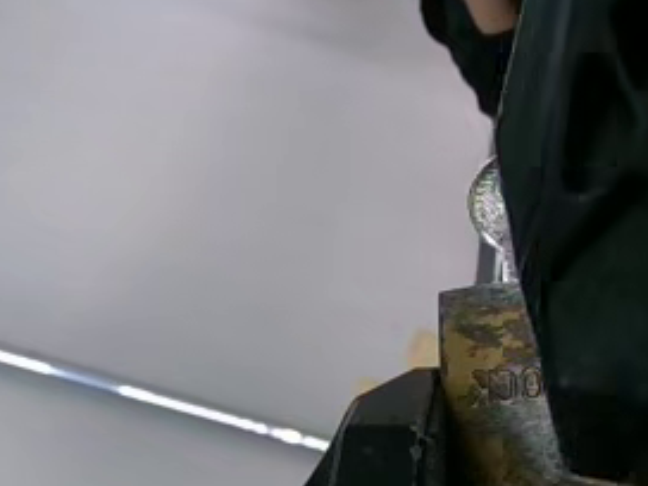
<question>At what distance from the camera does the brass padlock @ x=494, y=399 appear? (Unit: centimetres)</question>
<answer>approx. 8.9 centimetres</answer>
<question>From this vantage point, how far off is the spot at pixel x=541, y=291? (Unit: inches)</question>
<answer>approx. 3.4 inches</answer>
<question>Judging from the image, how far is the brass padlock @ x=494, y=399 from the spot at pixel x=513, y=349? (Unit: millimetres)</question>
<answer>approx. 5 millimetres</answer>
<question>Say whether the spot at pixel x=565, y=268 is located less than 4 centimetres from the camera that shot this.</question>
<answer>no</answer>
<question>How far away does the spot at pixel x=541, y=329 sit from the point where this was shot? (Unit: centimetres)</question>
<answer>approx. 8.4 centimetres</answer>
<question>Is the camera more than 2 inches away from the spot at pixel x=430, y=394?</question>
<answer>yes</answer>
